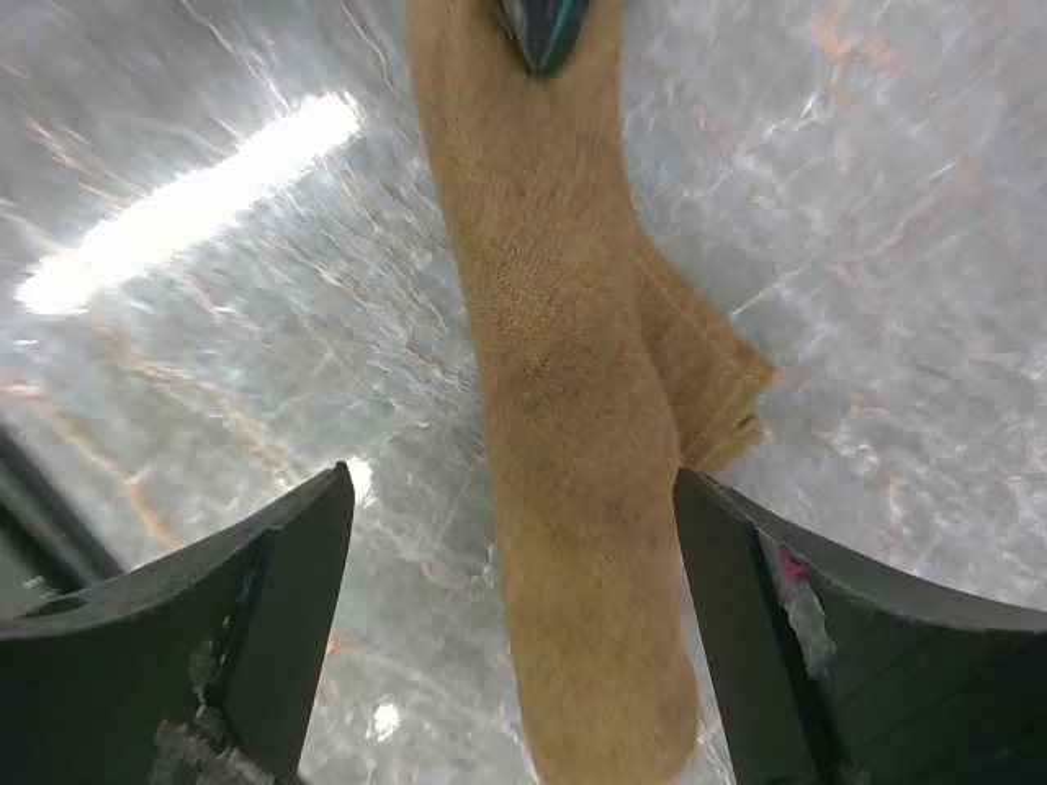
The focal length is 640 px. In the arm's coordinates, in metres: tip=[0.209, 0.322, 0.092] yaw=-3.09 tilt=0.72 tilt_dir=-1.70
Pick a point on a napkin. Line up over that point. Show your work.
Napkin: at (565, 409)
Going straight down, the gripper lands at: (488, 436)
Error right in the image ≈ 0.022 m
Error up in the image ≈ 0.010 m
Image right, in the arm's axes = (cos(yaw), sin(yaw)) = (cos(-3.09), sin(-3.09)) = (-0.999, -0.052)
Image up, in the arm's axes = (-sin(yaw), cos(yaw)) = (0.052, -0.999)
Move = error right · image right + error up · image up = 0.022 · (-0.999, -0.052) + 0.010 · (0.052, -0.999) = (-0.021, -0.011) m
Goal = tip + move = (0.209, 0.322) + (-0.021, -0.011) = (0.188, 0.311) m
Length of the move = √((-0.021)² + (-0.011)²) = 0.024 m
Lined up to begin with (within 0.02 m)? 0.024 ≥ 0.02, so no
